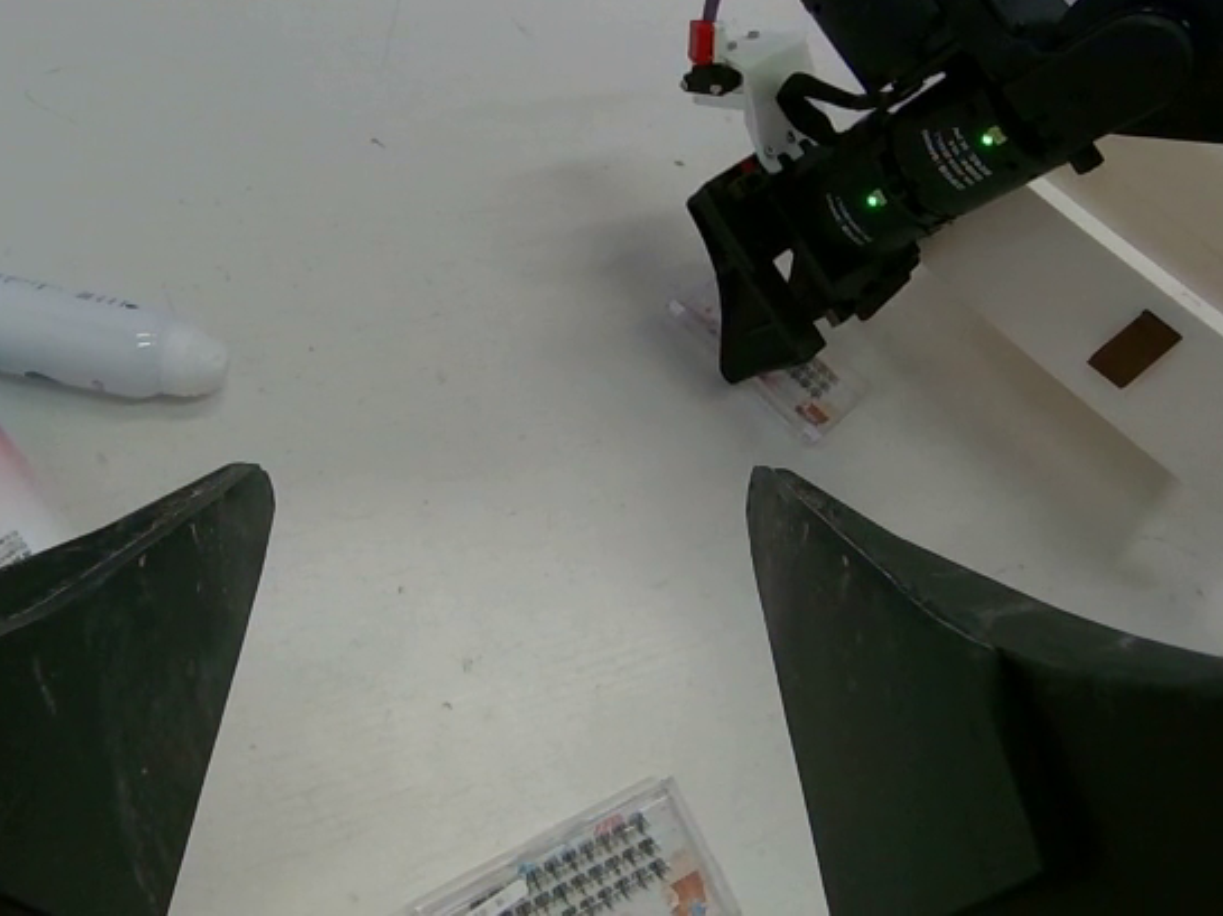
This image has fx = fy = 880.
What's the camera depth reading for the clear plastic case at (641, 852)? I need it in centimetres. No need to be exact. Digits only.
36
